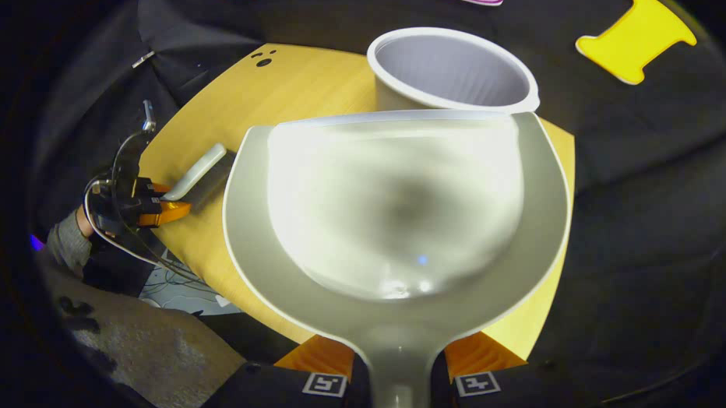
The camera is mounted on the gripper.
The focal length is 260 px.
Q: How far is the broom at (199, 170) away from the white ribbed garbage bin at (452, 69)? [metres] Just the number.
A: 0.485
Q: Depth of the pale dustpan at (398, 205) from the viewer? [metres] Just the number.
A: 0.167
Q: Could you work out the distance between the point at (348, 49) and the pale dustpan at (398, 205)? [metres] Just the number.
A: 0.717
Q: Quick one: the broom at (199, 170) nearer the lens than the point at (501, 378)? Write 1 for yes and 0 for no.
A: 0
